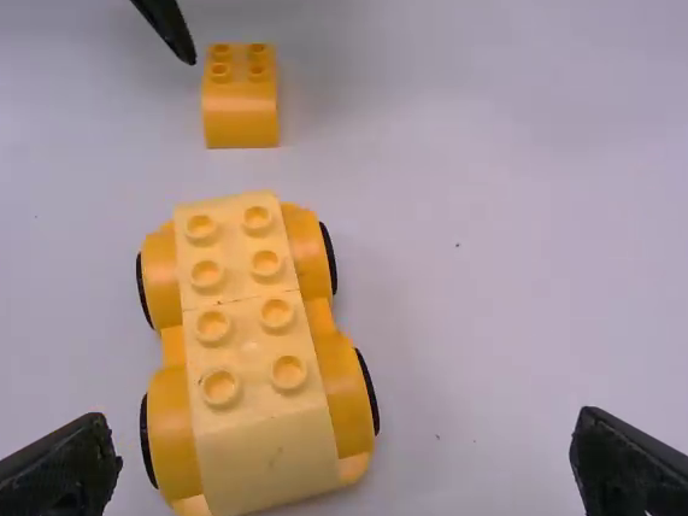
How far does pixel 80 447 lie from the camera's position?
0.083 metres

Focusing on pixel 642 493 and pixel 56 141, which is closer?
pixel 642 493

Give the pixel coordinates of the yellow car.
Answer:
(256,356)

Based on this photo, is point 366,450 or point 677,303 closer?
point 366,450

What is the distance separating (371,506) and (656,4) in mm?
356

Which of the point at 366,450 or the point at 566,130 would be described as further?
the point at 566,130

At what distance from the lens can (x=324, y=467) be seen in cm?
11.3

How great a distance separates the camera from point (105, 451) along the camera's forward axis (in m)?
0.092

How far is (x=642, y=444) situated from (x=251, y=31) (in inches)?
10.45

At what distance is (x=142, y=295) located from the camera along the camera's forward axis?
13.9 centimetres

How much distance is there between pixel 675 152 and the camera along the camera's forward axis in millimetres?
229

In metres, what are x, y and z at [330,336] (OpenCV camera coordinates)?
(-0.004, 0.022, 0.130)

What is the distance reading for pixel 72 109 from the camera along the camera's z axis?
0.724 ft

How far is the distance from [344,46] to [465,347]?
18.3cm

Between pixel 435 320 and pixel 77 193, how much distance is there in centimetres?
15.2

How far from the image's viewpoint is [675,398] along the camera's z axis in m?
0.158

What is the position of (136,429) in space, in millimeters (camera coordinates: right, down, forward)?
(-63, 53, 142)

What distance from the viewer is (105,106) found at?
0.223 meters
